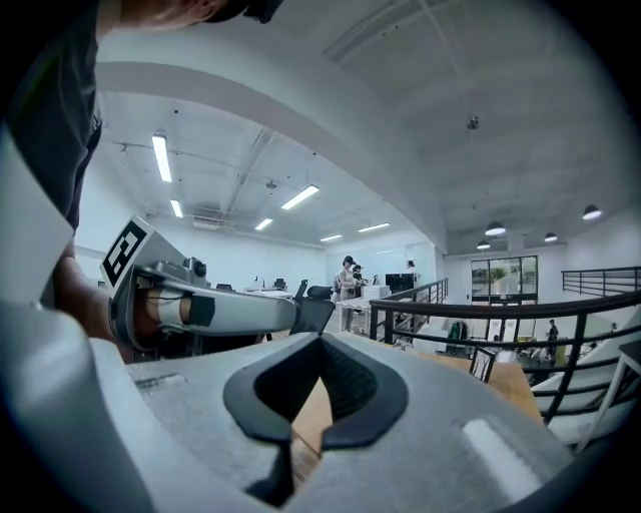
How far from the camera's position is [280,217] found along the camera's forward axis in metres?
5.726

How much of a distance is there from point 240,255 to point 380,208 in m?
5.384

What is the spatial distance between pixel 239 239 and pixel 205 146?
377.8 centimetres

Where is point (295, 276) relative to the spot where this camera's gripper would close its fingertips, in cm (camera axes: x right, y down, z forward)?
(-115.5, 78.5, 645.0)

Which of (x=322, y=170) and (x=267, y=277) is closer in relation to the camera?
(x=322, y=170)

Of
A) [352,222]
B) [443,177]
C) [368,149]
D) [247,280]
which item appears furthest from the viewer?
[352,222]

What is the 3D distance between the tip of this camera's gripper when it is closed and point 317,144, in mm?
1219

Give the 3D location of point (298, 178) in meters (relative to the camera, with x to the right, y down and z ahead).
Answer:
(-0.579, -1.939, 3.472)

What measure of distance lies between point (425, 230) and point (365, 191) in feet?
6.651

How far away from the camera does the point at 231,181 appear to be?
10.340 ft

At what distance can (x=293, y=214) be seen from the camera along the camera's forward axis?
5.539 metres

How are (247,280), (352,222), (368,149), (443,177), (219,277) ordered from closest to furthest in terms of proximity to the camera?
1. (368,149)
2. (443,177)
3. (219,277)
4. (247,280)
5. (352,222)

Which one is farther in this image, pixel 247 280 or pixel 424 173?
pixel 247 280

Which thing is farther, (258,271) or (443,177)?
(258,271)

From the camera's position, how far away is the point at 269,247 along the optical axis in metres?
6.023

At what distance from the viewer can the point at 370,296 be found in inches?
93.89

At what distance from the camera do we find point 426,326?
2408mm

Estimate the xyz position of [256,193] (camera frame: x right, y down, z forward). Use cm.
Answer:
(-190.7, -184.4, 401.4)

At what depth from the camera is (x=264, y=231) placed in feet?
19.091

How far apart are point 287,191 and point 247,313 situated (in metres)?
4.484

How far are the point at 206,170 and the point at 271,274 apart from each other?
169.26 inches

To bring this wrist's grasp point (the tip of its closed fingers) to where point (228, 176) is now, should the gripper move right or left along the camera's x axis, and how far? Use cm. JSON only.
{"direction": "left", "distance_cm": 216.8}

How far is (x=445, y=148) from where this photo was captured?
205.9cm

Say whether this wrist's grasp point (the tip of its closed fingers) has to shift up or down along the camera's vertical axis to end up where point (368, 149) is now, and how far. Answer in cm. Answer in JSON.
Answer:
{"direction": "up", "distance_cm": 102.6}

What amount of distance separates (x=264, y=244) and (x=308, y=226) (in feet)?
6.843

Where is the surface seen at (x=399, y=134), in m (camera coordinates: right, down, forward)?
(1.322, -2.109, 2.013)

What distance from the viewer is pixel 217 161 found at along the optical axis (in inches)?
89.59
